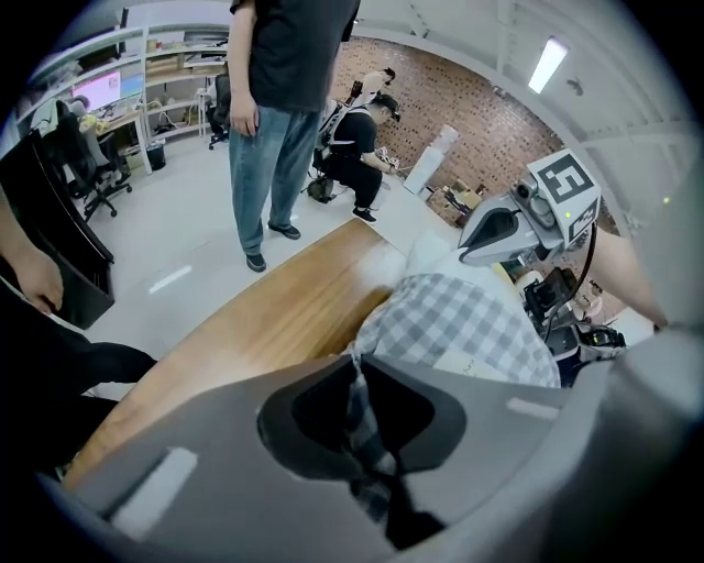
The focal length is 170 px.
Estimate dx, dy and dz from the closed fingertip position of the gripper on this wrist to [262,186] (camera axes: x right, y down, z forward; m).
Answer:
(-0.429, -0.452, 0.520)

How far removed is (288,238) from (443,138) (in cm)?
286.4

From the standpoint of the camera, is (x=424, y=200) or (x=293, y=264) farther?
(x=424, y=200)

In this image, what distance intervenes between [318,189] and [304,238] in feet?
2.02

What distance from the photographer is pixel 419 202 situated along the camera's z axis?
2630 mm

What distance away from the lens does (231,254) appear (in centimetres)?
95.9

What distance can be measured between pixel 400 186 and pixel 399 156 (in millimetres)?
815

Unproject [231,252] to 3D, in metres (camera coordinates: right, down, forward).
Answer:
(-0.851, -0.159, 0.967)

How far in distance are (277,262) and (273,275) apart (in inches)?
33.83

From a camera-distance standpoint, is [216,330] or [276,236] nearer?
[216,330]

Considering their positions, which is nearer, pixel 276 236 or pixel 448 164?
pixel 276 236

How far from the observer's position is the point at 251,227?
77.9cm

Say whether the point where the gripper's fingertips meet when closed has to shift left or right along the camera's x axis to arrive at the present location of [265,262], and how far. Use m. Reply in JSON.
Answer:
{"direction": "left", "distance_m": 0.598}

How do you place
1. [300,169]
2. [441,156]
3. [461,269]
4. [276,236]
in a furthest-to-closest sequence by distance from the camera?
[441,156]
[276,236]
[300,169]
[461,269]

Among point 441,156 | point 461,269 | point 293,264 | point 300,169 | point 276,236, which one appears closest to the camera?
point 461,269

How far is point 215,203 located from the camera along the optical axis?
3.549 ft

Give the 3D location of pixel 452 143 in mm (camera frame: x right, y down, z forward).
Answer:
(1594, -2206, 2093)

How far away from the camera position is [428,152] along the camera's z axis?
223.0 centimetres

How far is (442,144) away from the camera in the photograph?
2.11 m

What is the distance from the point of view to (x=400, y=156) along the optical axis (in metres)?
2.86

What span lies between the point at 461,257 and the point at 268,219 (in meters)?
1.40

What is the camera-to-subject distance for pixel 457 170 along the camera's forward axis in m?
2.45

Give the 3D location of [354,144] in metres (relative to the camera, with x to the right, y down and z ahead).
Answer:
(-0.016, -1.027, 1.100)

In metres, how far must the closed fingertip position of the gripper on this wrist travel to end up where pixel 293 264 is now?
0.26

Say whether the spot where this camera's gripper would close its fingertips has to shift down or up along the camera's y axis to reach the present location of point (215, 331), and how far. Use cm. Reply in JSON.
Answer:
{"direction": "down", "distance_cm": 3.4}

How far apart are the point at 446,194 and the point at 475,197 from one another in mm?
498

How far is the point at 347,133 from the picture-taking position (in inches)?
40.53
